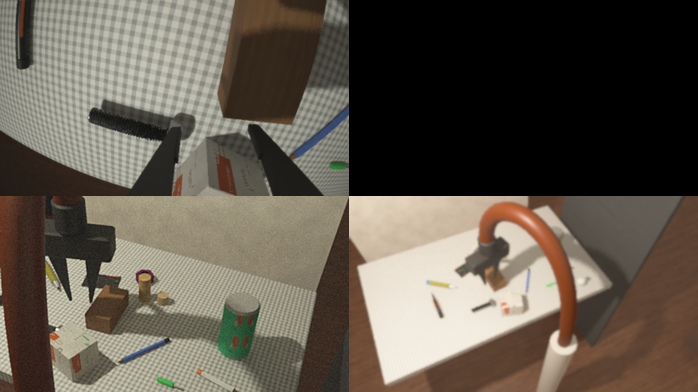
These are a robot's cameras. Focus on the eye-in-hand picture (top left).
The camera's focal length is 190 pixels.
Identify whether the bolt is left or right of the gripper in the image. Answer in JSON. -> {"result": "left"}
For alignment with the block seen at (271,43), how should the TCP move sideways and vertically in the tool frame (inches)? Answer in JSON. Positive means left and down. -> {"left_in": -1.4, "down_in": -1.6}
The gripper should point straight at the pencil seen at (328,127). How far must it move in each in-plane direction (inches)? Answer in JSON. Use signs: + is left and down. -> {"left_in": -5.4, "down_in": 1.9}
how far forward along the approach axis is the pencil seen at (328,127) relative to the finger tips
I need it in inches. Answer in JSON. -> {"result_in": 2.2}
